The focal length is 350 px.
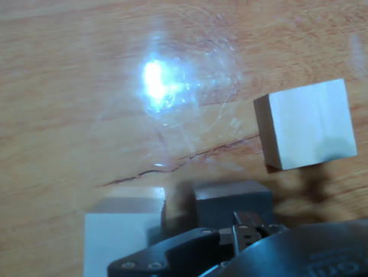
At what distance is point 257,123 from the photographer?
32.3 cm

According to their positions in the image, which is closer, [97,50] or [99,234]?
[99,234]

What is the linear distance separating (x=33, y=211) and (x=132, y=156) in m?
0.105

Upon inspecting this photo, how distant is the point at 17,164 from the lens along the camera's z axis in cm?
32.0

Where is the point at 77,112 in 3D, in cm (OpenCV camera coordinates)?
(-9.8, -2.4, 32.0)

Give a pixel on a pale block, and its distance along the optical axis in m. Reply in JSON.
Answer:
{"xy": [306, 122], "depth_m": 0.266}

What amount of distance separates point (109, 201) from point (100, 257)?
0.180ft

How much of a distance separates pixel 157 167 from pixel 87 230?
3.47 inches

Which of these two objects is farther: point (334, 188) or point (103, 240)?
point (334, 188)

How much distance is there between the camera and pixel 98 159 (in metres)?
0.322

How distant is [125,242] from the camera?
26.2cm

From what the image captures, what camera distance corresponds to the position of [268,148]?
0.983 feet

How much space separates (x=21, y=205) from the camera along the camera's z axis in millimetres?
321

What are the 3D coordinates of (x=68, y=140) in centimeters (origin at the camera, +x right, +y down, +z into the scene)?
(-10.6, 0.2, 32.1)

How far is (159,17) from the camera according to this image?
0.319 metres

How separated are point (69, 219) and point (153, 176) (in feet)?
0.284

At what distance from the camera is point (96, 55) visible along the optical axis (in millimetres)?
319
